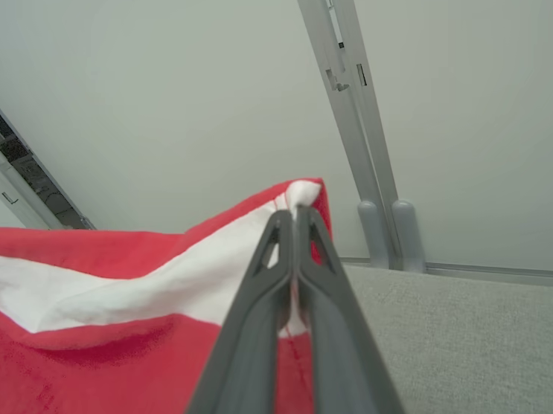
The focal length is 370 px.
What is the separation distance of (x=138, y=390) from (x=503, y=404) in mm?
238

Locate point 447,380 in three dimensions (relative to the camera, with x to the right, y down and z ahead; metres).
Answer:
(0.129, 0.131, 0.279)

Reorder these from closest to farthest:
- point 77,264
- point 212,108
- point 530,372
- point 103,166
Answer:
point 77,264 → point 530,372 → point 212,108 → point 103,166

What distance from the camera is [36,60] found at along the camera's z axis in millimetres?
865

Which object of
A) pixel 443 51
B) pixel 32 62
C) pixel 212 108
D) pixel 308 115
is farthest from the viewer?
pixel 32 62

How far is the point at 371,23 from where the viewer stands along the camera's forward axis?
49.9 cm

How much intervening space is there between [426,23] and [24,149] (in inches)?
50.38

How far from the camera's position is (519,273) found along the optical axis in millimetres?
644

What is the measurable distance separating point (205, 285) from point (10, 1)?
955 millimetres

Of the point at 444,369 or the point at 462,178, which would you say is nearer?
the point at 444,369

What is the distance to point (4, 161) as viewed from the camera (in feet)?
3.541

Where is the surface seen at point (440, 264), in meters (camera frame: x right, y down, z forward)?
(0.324, 0.114, 0.724)

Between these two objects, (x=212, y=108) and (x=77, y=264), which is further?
(x=212, y=108)

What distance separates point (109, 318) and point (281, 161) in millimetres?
580

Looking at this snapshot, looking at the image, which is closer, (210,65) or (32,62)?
(210,65)

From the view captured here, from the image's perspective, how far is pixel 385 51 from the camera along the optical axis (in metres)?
0.516

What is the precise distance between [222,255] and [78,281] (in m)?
0.121

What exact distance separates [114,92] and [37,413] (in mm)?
767

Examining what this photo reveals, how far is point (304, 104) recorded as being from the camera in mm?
635

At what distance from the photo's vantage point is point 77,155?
1057mm

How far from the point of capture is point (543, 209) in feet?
1.826

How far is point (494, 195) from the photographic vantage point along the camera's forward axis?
58.0cm

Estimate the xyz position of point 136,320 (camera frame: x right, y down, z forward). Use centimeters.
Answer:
(-6.7, 5.5, 18.0)
